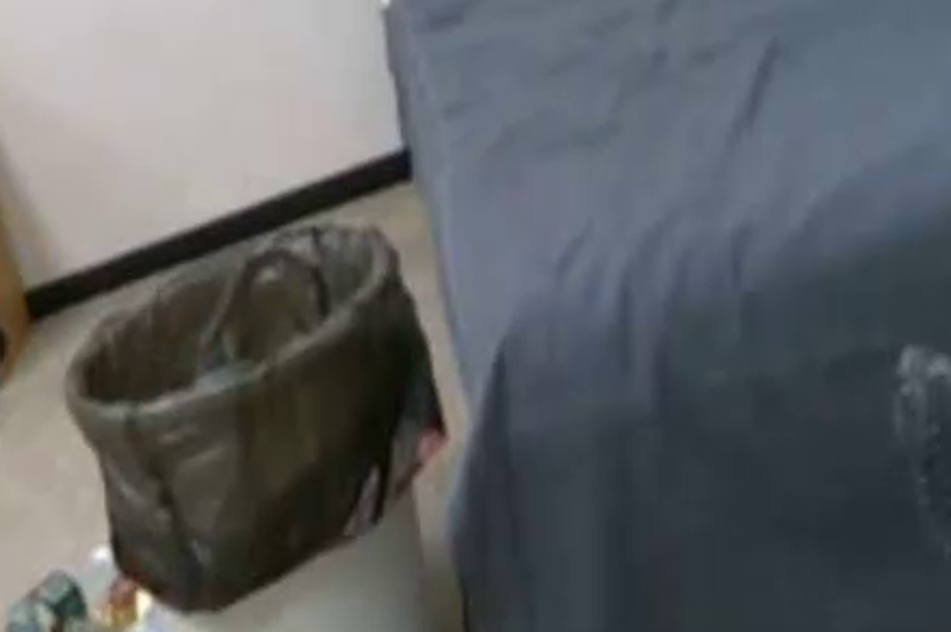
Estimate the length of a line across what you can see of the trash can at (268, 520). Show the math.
True span ≈ 21.6 cm
Opposite edges: (121, 567), (415, 474)
Span in the image = sqrt((415 - 121)^2 + (567 - 474)^2) = 308 px
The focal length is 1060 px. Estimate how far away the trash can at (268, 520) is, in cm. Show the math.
Depth = focal length * true span / span in the image = 1060 * 21.6 / 308 = 74.3 cm
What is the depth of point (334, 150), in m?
2.010
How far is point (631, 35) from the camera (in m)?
0.910
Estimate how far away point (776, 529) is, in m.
0.537
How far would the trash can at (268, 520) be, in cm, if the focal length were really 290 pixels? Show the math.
Depth = focal length * true span / span in the image = 290 * 21.6 / 308 = 20.3 cm
